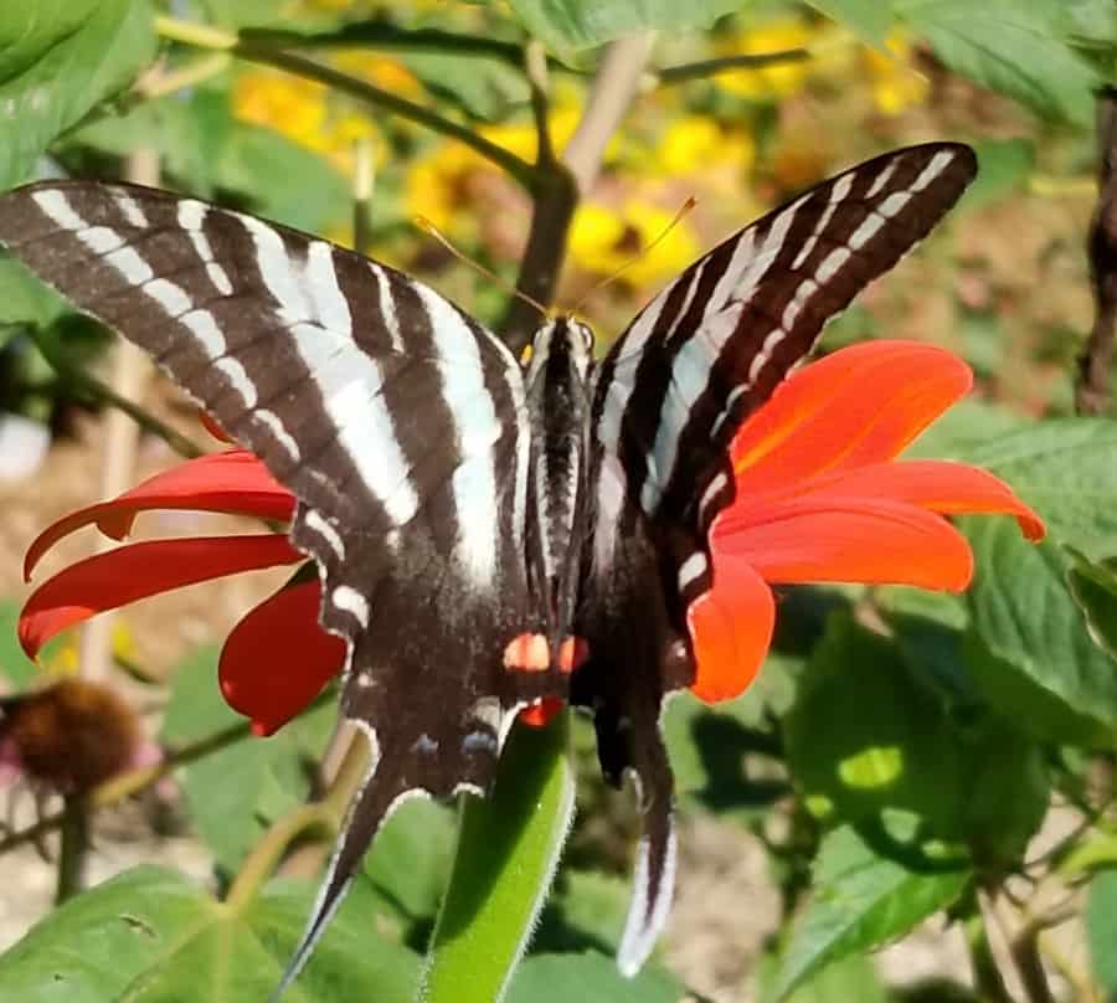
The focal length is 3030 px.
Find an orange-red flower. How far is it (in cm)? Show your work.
Location: (757, 543)
Opposite edges: (27, 610), (1003, 483)
Size in pixels = √((1003 - 27)² + (610 - 483)²) = 984 px
Real size ≈ 7.3 cm
Depth = focal length × real size / size in pixels = 3030 × 7.3 / 984 = 22.5 cm
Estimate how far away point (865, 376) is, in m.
0.234
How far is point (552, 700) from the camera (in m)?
0.218
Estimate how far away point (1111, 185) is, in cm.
26.9
